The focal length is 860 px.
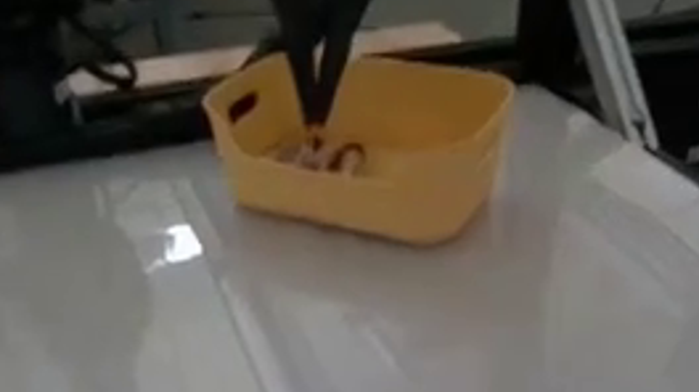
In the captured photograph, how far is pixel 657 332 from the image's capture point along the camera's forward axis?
0.378 meters

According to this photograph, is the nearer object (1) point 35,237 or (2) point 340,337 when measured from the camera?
(2) point 340,337

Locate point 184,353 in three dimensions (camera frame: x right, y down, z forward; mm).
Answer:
(-73, 70, 371)

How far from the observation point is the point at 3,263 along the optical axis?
0.439m

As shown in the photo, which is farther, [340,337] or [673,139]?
[673,139]

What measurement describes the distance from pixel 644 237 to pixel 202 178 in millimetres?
253

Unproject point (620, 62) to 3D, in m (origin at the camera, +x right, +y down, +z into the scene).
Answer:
(0.176, -0.085, 0.577)

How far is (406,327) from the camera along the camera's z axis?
15.16 inches

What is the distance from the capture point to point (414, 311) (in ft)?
1.297

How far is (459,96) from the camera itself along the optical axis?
0.491 meters

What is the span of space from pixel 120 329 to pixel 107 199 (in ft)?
0.428

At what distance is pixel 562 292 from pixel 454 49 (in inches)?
12.18

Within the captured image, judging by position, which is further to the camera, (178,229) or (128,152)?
(128,152)

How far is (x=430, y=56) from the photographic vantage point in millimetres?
668

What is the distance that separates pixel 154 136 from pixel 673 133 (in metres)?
0.397

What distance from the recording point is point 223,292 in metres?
0.411

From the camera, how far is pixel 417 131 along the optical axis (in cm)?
51.1

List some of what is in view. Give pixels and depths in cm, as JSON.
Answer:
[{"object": "yellow bin", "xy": [364, 136], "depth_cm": 52.5}]
